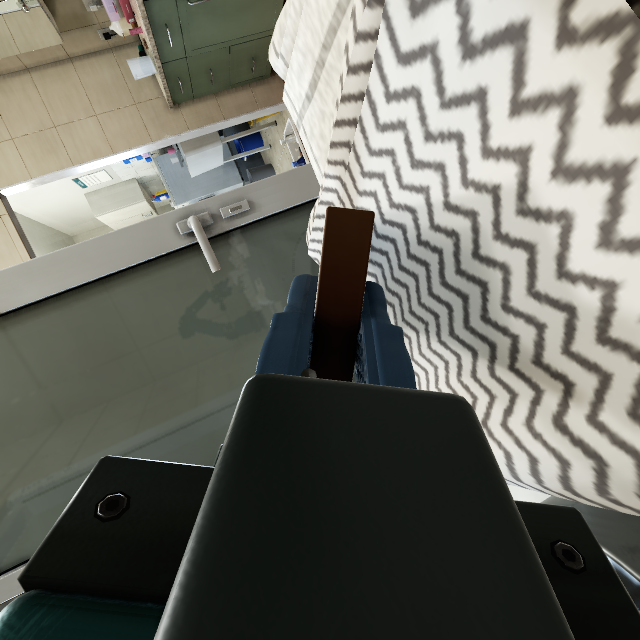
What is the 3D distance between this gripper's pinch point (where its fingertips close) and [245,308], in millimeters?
805

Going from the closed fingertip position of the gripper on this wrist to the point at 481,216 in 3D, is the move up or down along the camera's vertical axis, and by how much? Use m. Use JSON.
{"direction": "up", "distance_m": 0.024}

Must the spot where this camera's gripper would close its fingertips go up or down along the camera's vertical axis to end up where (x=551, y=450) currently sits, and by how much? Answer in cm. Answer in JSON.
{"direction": "down", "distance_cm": 5.6}

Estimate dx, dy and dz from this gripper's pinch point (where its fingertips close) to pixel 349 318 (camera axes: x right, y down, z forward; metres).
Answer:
(0.003, 0.011, -0.035)

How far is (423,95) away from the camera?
12.3 centimetres

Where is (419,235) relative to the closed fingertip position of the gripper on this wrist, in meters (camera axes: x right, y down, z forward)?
(0.038, -0.027, 0.002)

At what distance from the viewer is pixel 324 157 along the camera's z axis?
304mm

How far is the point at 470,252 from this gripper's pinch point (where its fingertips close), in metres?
0.058

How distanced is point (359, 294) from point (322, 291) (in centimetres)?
1.3

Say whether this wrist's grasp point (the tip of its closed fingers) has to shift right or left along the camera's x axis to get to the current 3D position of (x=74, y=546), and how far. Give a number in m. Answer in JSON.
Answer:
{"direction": "left", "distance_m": 0.040}

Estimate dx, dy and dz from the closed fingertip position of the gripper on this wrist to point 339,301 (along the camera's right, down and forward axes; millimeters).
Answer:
(-1, 5, -36)

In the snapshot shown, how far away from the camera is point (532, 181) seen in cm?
10.4

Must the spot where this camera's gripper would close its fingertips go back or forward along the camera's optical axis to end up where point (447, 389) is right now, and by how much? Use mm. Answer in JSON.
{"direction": "forward", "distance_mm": 34}

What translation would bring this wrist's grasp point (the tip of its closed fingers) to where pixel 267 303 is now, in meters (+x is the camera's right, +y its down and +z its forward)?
(-0.143, -0.031, 0.794)

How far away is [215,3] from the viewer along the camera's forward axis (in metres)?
1.899

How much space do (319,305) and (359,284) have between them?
0.016 metres

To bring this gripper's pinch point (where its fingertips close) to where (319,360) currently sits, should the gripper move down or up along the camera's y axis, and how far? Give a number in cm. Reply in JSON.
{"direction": "down", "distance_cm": 2.6}

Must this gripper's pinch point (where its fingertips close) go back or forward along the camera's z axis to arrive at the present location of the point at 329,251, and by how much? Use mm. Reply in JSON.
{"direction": "back", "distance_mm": 39}

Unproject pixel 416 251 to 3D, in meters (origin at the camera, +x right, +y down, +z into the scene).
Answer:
(0.046, -0.033, 0.178)

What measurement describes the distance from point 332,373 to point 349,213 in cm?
5.7
